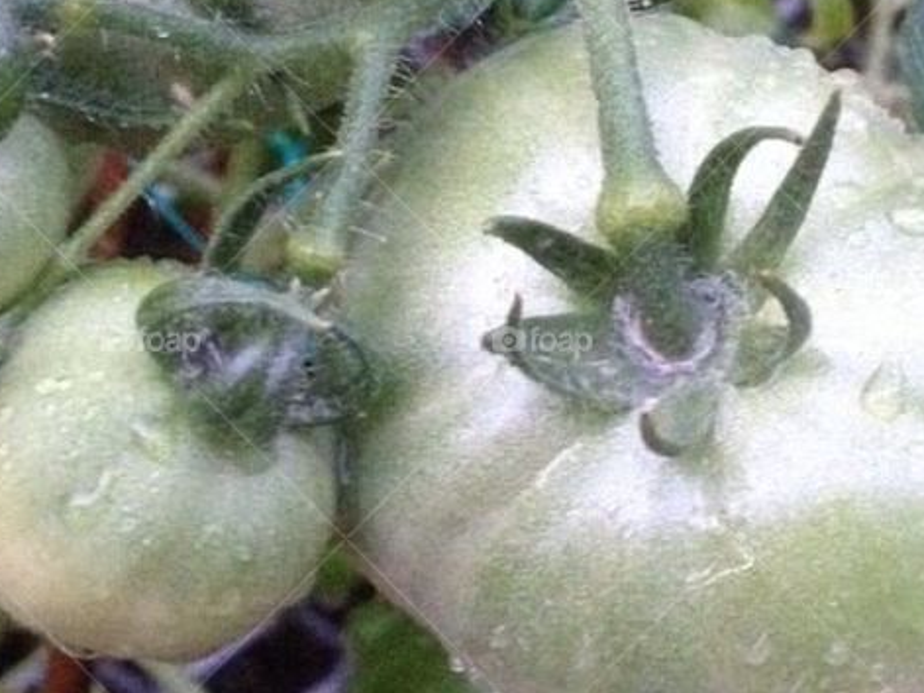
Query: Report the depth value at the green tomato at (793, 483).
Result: Measured from the camera, the green tomato at (793, 483) is 29.8 cm away.
